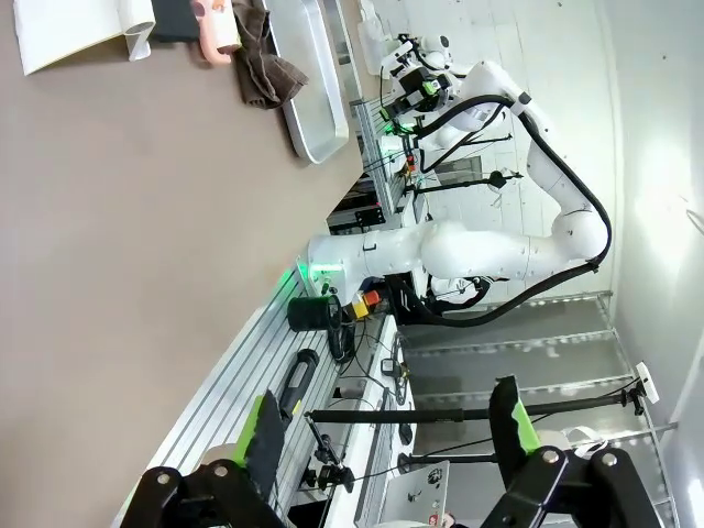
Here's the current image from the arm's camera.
How far away from the viewer does point (508, 64) sit in cm?
=> 306 cm
How far does the camera sit from point (249, 308) in cm?
=> 49 cm
Camera distance of point (656, 227) in cm?
=> 251 cm
depth of point (80, 363)
I need it in cm.
=> 25 cm
